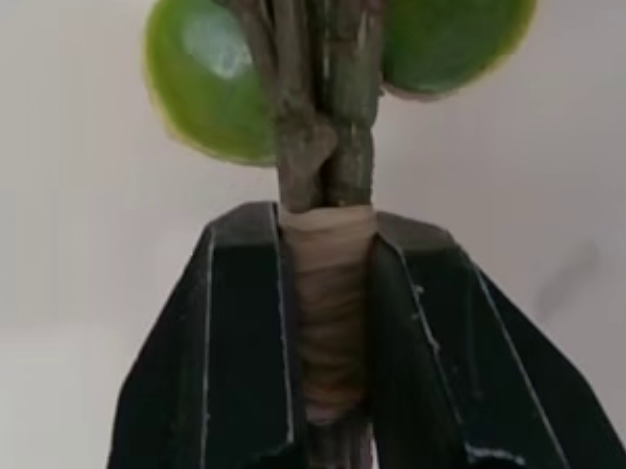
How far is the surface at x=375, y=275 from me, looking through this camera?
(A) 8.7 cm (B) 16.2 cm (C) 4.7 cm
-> A
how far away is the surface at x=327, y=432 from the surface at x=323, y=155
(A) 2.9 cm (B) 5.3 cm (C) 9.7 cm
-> A
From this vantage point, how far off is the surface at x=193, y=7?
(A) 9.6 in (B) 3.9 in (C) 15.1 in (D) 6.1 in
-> B
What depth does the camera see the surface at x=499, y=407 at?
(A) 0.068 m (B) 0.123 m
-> A
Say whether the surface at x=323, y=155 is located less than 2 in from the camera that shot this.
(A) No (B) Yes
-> A
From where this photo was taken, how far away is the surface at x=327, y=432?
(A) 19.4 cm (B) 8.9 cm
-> B
